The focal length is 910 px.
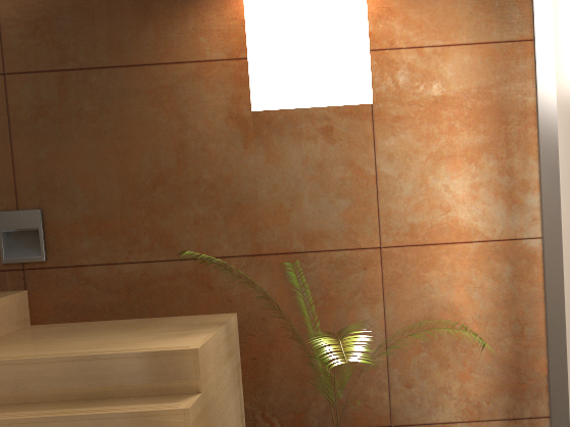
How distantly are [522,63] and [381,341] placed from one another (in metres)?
1.54

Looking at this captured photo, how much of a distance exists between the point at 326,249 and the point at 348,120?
65 centimetres

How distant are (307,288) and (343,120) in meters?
0.86

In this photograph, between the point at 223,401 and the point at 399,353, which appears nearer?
the point at 223,401

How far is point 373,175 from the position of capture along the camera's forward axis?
4.51 metres

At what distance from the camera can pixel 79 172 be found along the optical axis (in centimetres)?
466

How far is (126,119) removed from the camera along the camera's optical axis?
4.62 m

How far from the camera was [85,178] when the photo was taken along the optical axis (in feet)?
15.3

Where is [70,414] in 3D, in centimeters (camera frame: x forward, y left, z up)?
(342, 79, -75)

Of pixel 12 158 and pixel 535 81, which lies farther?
pixel 12 158

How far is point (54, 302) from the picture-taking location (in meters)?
4.69

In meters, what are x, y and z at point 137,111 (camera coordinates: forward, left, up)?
(4.62, 0.72, 0.50)

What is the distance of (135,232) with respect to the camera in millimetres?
4634

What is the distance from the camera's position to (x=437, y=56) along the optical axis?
446cm

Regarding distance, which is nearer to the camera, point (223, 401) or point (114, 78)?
point (223, 401)

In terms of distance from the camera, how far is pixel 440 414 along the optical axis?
4510mm

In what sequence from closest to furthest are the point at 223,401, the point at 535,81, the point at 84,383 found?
1. the point at 84,383
2. the point at 223,401
3. the point at 535,81

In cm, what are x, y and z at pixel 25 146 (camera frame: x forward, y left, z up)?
(467, 128, 33)

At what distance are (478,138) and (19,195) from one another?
2.31m

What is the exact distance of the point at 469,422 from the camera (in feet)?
14.8

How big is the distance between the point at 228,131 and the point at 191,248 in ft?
2.02

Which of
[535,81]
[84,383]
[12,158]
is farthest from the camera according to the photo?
[12,158]

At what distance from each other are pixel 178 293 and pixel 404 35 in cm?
171
